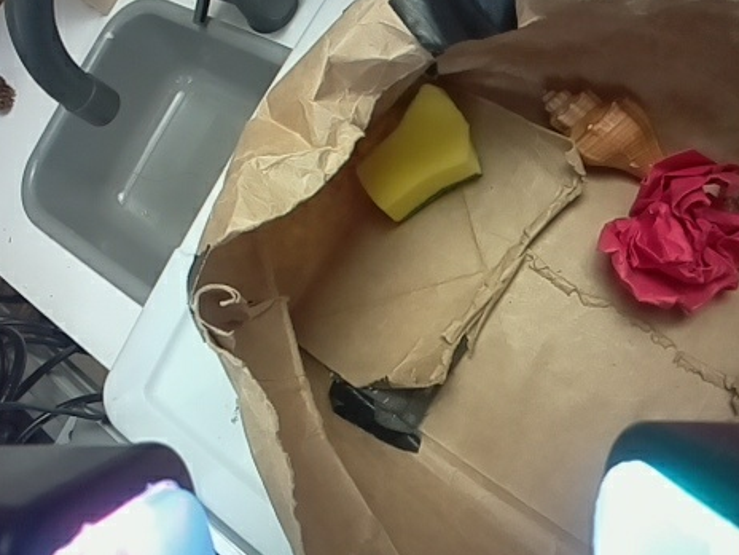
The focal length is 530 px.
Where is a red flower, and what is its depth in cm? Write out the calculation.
Location: (684, 233)
Endpoints: (617, 276), (736, 199)
Apparent size = √((736 - 617)² + (276 - 199)²) = 142 px
True size ≈ 5.4 cm
Depth = focal length · true size / apparent size = 530 · 5.4 / 142 = 20.2 cm
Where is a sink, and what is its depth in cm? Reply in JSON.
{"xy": [142, 165], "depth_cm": 42.6}
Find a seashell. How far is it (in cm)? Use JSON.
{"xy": [607, 129], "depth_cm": 21.6}
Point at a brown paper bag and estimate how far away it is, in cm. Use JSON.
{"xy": [285, 141], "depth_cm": 17.3}
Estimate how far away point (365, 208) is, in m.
0.26
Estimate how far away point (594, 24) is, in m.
0.20
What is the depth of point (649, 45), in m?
0.20
